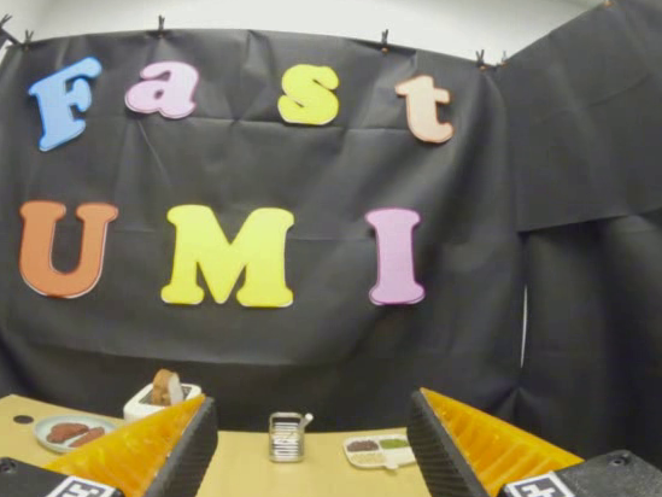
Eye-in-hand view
Prompt: which one closer to camera, point 323,193 or point 283,467?
Options: point 323,193 | point 283,467
Response: point 283,467

Prompt: Is the small metallic container seen at 287,436 less than 35 centimeters from the camera?
Options: Yes | No
Response: No

Prompt: Distance of point 431,123 from the lens?
Options: 238.6 centimeters | 66.2 centimeters | 125.7 centimeters
Response: 125.7 centimeters

Prompt: Find the depth of point 585,174.
Options: 96.5 centimeters | 146.2 centimeters | 63.8 centimeters | 42.1 centimeters
Response: 96.5 centimeters

Prompt: Can you tell me which is farther away, point 485,57 or point 279,466?
Options: point 279,466 | point 485,57
Response: point 485,57

